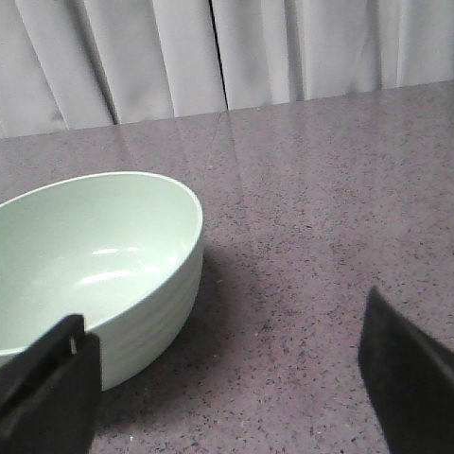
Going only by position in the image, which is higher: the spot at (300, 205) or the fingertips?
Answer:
The spot at (300, 205).
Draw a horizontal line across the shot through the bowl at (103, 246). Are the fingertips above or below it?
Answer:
Below.
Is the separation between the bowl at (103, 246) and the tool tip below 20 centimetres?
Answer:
No.
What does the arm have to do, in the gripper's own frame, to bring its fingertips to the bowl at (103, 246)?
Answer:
Left: 10.7 centimetres; down: 10.1 centimetres; forward: 28.3 centimetres.
